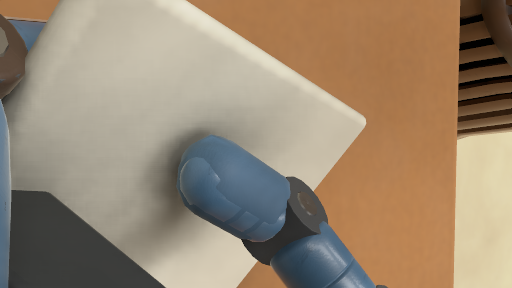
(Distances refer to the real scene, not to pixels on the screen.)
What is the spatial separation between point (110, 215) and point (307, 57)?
188 millimetres

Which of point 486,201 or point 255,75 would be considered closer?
point 255,75

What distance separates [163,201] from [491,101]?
0.909 metres

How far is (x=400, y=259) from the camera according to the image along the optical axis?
33.0 centimetres

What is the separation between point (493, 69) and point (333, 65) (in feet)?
2.152

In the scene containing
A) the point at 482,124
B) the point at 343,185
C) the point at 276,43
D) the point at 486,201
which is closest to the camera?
the point at 276,43

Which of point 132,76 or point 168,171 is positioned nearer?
point 132,76

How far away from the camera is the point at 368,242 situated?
31.5 cm

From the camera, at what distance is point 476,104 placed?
37.09 inches

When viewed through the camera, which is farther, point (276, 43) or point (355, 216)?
point (355, 216)

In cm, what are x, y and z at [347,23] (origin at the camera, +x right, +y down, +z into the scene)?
(5.7, -7.5, 30.4)

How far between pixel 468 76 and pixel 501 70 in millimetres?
64

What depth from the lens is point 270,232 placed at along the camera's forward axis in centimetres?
13.3

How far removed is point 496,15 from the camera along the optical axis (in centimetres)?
74.7

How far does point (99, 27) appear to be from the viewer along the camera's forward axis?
89 mm

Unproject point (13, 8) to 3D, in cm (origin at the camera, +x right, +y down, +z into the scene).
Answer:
(-10.6, -5.9, 21.2)

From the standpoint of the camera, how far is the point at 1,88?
0.275ft

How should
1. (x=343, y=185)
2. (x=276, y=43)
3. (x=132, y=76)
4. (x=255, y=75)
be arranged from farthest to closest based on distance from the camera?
(x=343, y=185), (x=276, y=43), (x=255, y=75), (x=132, y=76)

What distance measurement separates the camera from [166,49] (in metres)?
0.104

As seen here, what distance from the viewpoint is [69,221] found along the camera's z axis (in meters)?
0.103

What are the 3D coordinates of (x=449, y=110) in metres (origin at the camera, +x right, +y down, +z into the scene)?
(0.140, -0.024, 0.351)

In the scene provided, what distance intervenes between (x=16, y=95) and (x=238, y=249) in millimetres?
142
